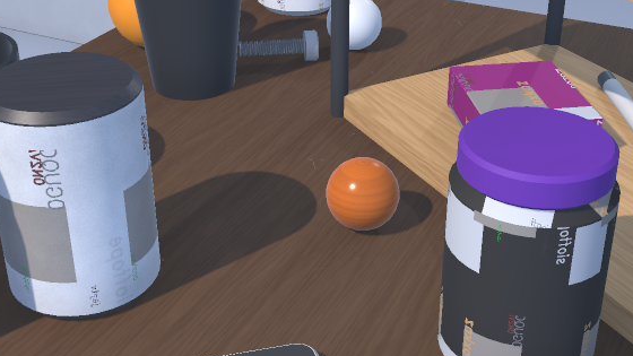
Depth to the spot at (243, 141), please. 61.8 cm.
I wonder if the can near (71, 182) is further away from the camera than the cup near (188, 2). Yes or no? No.
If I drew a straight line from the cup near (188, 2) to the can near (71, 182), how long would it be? 23.6 cm.
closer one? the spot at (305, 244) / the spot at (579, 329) The spot at (579, 329).
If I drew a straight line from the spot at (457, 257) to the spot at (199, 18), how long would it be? 30.5 cm.
